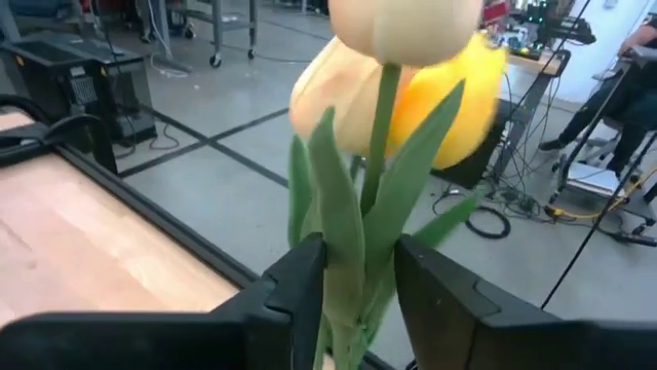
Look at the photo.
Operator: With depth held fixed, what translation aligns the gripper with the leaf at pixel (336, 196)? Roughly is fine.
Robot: 1 centimeter to the left, then 2 centimeters up.
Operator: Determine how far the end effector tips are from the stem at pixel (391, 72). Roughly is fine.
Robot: ~5 centimeters.
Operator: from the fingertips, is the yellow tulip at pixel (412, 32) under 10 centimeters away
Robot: Yep.
